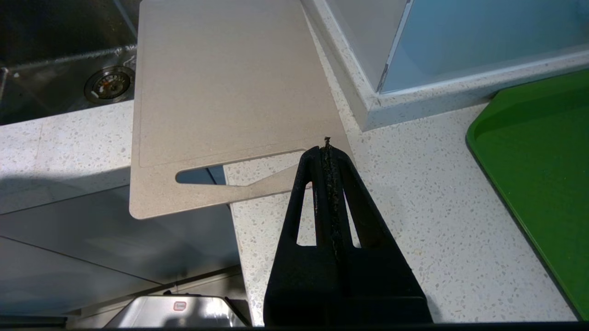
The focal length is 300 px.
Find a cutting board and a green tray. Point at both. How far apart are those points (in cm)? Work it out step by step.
Cutting board: pixel (220, 88), depth ~ 37.7 cm
Green tray: pixel (538, 170), depth ~ 33.0 cm
Gap in the image plane ~ 38.2 cm
Depth gap = 37.7 - 33.0 = 4.7 cm
Distance = sqrt(gap in the image plane**2 + depth gap**2) = sqrt(38.2**2 + 4.7**2) = 38.5 cm
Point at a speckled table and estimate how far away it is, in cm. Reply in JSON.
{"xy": [414, 220], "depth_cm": 30.1}
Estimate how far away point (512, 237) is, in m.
0.292
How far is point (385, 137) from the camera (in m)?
0.349
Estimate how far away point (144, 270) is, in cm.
74.1
